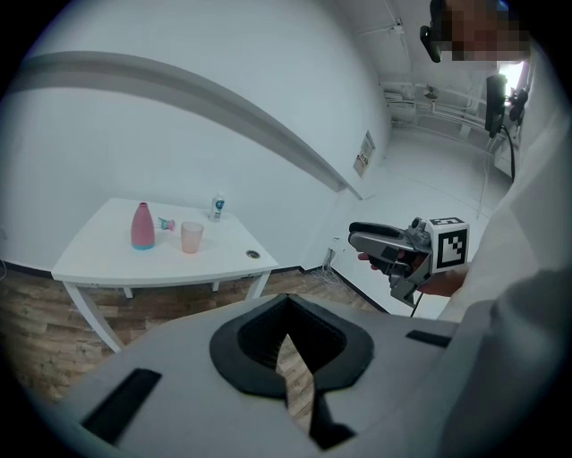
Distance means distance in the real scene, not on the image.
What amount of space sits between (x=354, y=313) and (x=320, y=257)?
239.6 centimetres

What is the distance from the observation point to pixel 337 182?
1745 millimetres

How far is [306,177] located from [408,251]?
1.326 metres

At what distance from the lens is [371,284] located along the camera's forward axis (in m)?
2.025

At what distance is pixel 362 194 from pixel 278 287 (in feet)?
6.591

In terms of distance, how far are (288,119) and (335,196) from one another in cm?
131.0

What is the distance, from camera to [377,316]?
6.3 cm

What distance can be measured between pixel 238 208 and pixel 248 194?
0.462 ft

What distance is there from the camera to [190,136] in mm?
612

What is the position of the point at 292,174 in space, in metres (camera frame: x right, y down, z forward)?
(0.059, -0.514, 1.228)

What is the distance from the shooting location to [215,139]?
2.339 feet

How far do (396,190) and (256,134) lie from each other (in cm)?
233.8

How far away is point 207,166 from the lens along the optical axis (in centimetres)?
76.5

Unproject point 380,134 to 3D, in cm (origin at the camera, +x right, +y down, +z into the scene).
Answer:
(153.3, -153.0, 165.5)

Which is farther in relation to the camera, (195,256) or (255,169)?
(255,169)

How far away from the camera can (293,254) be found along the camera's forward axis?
1867 millimetres

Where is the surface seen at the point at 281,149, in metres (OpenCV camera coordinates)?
(-0.037, -0.663, 1.035)

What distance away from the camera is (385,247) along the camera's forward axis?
17.8cm

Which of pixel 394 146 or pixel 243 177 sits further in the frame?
pixel 394 146

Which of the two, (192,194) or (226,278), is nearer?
(226,278)

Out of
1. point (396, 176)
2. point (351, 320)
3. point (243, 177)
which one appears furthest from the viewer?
point (396, 176)

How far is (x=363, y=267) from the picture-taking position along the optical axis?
215.9 cm

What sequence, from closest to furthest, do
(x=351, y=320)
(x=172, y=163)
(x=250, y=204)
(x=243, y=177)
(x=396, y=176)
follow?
(x=351, y=320) < (x=172, y=163) < (x=243, y=177) < (x=250, y=204) < (x=396, y=176)
